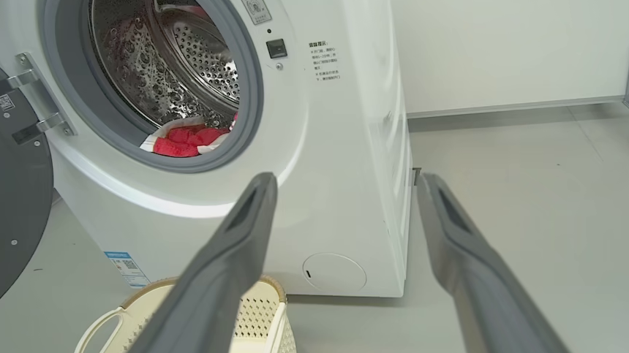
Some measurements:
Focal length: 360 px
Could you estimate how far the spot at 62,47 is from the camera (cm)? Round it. about 54 cm
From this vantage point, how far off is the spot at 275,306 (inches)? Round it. about 21 in
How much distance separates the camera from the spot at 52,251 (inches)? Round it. about 39 in
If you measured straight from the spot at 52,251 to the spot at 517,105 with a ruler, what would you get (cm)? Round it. about 130 cm
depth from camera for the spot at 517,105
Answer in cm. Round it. about 90 cm
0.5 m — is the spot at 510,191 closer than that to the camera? nope
